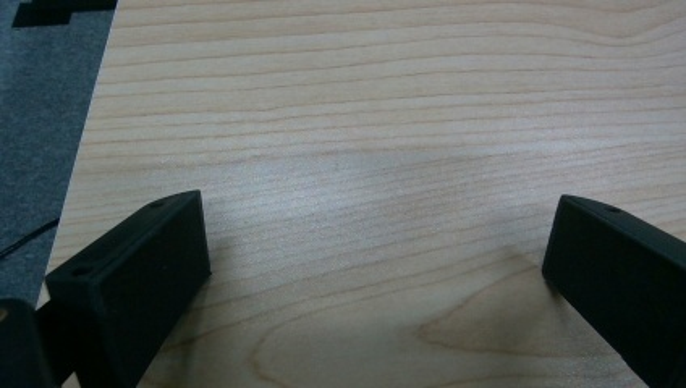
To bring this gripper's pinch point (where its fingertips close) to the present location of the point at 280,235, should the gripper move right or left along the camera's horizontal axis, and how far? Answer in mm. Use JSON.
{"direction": "left", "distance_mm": 28}

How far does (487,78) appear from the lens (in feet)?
0.416

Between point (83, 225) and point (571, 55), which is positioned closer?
point (83, 225)

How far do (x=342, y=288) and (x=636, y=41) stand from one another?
0.484ft

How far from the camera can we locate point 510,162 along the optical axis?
0.368 feet

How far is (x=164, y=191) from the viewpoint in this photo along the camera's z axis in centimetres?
10.7

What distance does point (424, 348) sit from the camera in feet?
0.292

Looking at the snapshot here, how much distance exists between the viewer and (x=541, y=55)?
0.432ft

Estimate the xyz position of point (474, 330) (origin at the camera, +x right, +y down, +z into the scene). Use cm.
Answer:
(3.4, 3.5, 9.1)

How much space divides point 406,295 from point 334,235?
26 mm

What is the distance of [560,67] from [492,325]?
0.326 ft

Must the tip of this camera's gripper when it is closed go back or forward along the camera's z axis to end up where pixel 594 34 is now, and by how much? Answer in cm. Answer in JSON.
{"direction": "forward", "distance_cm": 2.3}

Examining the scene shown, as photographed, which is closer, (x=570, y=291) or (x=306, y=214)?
(x=570, y=291)

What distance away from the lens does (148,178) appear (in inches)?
4.31

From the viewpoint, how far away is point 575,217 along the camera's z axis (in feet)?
0.244

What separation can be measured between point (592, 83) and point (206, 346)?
0.501 ft

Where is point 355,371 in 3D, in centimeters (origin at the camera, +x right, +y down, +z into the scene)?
(0.3, 4.4, 8.7)

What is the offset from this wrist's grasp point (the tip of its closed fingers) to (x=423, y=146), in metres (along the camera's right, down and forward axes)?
(0.017, -0.023, 0.001)

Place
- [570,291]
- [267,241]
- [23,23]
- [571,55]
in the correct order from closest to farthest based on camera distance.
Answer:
[570,291] → [267,241] → [571,55] → [23,23]

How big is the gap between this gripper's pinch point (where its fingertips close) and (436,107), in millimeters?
44

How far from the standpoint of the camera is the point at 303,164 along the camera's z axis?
0.112m

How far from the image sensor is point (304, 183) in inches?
4.28

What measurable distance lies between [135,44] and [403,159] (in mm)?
112

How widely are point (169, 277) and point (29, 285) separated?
100.7cm

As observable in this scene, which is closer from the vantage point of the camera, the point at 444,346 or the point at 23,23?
the point at 444,346

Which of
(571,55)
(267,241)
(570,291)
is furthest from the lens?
(571,55)

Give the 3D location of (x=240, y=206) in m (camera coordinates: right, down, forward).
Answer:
(-0.031, 0.004, 0.106)
